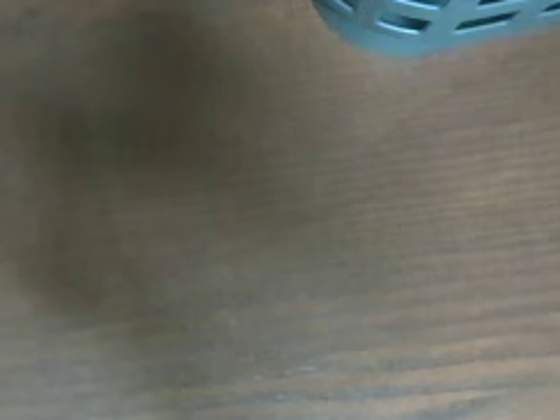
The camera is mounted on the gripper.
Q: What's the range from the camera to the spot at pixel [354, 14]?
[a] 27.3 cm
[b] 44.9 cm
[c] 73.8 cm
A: a
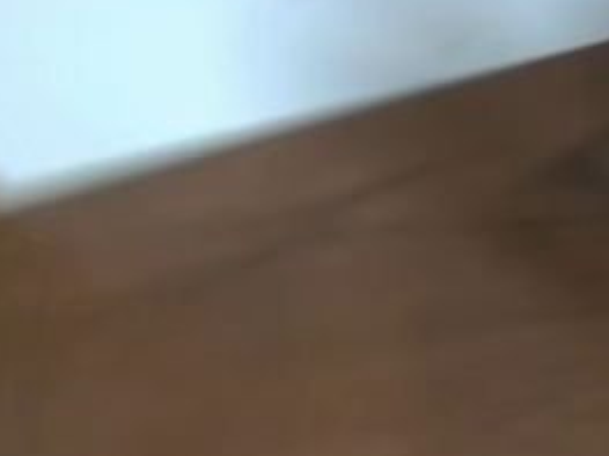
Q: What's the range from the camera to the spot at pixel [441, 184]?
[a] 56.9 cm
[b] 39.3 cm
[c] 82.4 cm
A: a
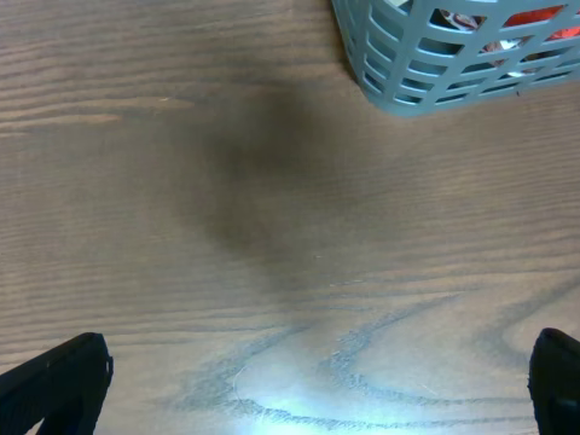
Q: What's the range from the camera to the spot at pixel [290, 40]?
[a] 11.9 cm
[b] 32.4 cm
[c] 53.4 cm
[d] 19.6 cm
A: b
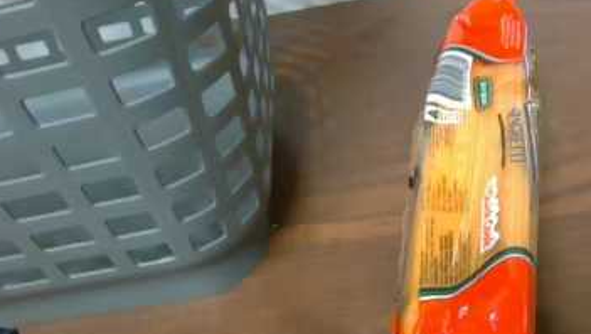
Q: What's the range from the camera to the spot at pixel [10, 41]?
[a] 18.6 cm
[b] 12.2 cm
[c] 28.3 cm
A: a
